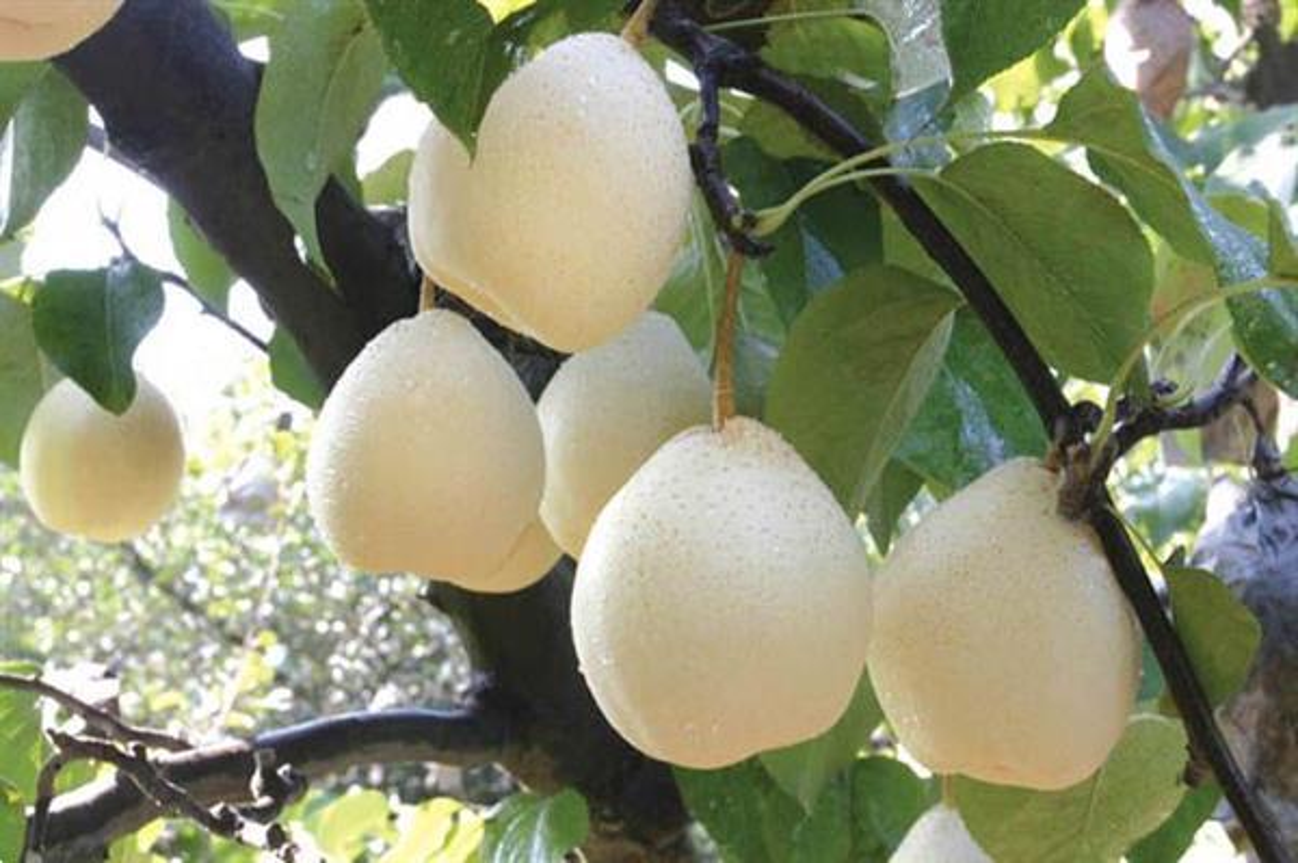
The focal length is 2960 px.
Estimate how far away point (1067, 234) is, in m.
0.879
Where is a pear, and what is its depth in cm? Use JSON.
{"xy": [723, 600], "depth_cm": 73.3}
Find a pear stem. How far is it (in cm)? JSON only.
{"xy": [725, 344], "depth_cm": 79.6}
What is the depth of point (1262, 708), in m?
1.123
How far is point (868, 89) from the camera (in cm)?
92.1
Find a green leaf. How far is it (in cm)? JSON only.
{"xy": [1184, 217], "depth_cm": 85.3}
